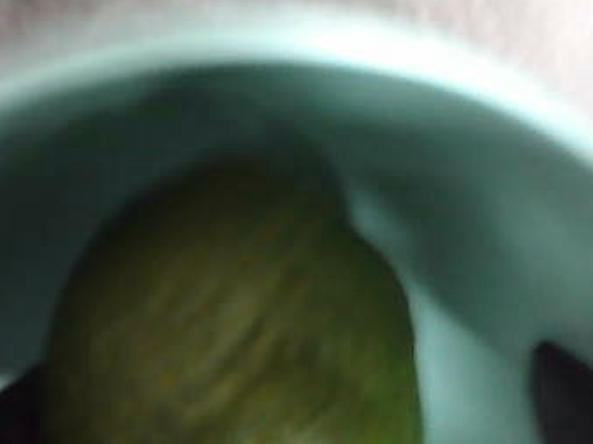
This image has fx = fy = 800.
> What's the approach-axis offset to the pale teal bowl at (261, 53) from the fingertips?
0.6 inches
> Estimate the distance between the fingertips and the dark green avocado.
1.6 inches
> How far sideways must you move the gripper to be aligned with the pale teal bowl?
left: 0.3 inches
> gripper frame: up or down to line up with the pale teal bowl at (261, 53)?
up
